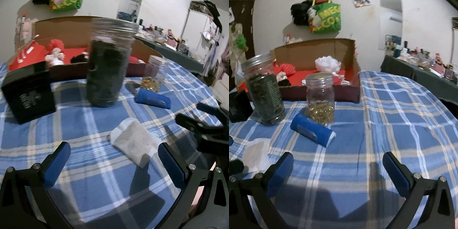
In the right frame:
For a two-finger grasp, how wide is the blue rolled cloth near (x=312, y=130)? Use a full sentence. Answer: Measured across, the blue rolled cloth near (x=312, y=130) comes to 2.6 centimeters.
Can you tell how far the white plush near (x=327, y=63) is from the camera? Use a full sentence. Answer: Relative to the camera, the white plush near (x=327, y=63) sits at a depth of 32.3 centimeters.
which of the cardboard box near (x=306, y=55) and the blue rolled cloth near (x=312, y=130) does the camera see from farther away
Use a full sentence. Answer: Of the cardboard box near (x=306, y=55) and the blue rolled cloth near (x=312, y=130), the one sitting further away is the cardboard box.
